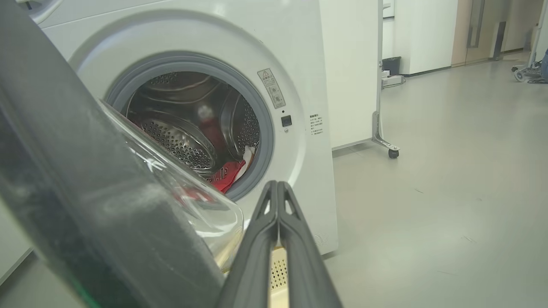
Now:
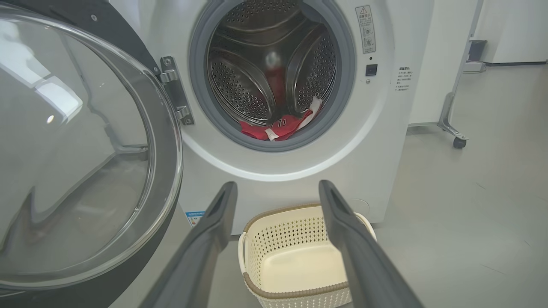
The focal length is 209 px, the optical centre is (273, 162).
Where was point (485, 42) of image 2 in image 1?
[400, 57]
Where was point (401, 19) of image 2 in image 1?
[299, 77]
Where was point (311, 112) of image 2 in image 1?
[244, 162]
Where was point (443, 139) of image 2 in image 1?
[380, 152]
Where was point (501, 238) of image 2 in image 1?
[443, 239]
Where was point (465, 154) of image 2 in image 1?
[400, 163]
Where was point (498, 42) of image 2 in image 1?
[410, 55]
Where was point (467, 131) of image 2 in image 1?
[399, 140]
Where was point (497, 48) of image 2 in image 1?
[410, 61]
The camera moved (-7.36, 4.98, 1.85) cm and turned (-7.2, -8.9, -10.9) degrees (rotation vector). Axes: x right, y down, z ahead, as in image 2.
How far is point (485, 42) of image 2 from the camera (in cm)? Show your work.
In image 1: (400, 57)
Lens distortion: too large to triangulate
Depth by eye ≈ 221.0 cm
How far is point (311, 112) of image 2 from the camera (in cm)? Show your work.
In image 1: (244, 162)
Lens distortion: small
Without the rotation = (244, 162) rotated by (7.2, 8.9, 10.9) degrees = (279, 133)
Parallax in x = 279 - 311 = -32 px
Pixels from centre = 279 - 273 = 6 px
Depth = (focal length × move right - pixels from centre × move ahead) / parallax = (209 × (-7.36) - 6 × 1.85) / (-32) = (-1538.24 - 11.1) / (-32) = -1549.34 / (-32) = 48.4 cm
